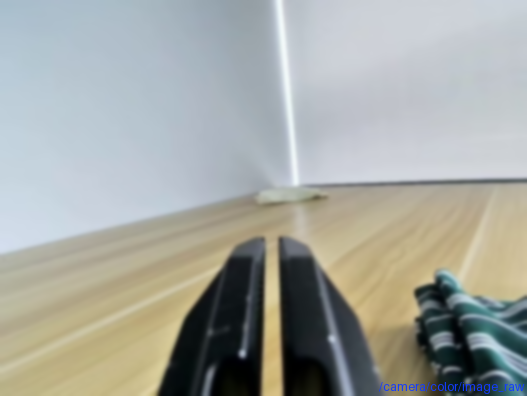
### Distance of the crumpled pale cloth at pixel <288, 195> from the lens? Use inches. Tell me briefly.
It's about 29.7 inches away.

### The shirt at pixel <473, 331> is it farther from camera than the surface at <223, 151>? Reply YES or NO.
NO

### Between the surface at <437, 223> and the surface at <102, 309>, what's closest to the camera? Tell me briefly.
That would be the surface at <102, 309>.

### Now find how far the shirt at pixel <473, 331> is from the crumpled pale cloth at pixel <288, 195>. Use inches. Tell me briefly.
Somewhere around 25.2 inches.

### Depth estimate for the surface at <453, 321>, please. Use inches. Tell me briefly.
Its depth is about 5.7 inches.

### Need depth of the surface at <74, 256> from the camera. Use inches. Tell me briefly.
17.8 inches or so.

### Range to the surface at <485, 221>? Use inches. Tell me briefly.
Somewhere near 15.6 inches.

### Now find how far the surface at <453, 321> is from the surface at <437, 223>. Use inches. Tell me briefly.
My estimate is 12.8 inches.

